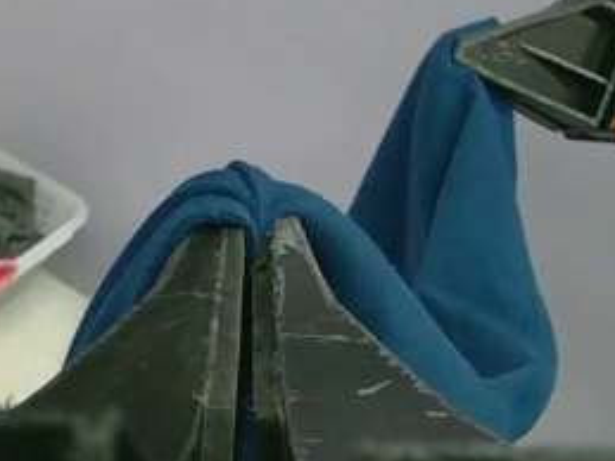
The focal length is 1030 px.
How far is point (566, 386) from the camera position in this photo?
1.034 meters

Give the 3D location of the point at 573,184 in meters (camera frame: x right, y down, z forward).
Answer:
(0.241, -0.045, 0.952)

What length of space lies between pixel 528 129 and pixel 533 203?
72 millimetres

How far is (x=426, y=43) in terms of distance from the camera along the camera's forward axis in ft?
3.169

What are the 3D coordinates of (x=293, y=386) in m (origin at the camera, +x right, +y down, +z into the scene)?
(-0.001, 0.012, 0.086)

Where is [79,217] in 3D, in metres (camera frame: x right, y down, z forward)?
(-0.241, -0.015, 1.074)

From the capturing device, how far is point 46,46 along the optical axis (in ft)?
3.685

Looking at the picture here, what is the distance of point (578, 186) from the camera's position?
0.949 m

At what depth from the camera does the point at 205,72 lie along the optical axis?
1.060 metres

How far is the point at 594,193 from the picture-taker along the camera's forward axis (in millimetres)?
949

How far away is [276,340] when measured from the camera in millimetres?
98

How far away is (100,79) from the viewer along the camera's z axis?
43.84 inches

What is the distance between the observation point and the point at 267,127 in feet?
3.473
